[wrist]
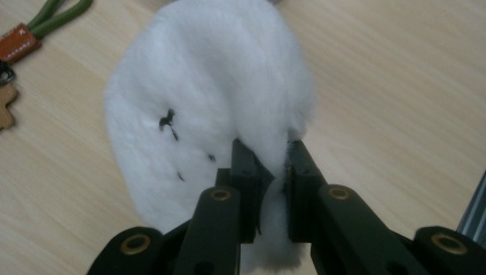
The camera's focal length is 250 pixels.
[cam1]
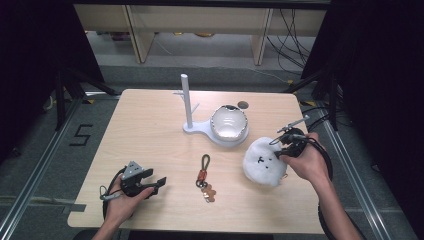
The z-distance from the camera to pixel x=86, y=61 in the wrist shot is 0.22 m.
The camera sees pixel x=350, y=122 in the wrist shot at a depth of 0.22 m.
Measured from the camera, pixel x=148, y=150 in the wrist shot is 0.16 m away.
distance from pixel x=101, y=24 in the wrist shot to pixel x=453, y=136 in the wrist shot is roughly 0.34 m
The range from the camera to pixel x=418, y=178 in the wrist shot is 0.22 m.
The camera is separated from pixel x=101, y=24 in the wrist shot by 0.23 m.
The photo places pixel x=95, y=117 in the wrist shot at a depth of 0.21 m.
